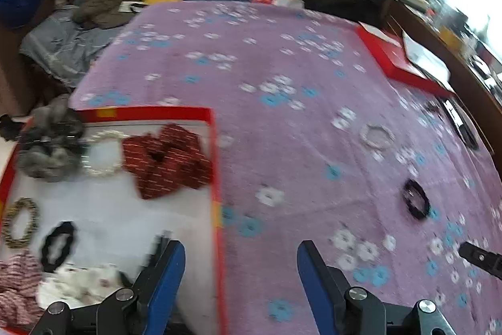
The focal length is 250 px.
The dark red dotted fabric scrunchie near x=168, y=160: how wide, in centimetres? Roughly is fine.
8 centimetres
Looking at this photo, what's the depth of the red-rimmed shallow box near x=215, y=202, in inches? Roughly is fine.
9 inches
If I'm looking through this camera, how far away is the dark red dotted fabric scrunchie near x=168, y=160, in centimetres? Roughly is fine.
23 centimetres
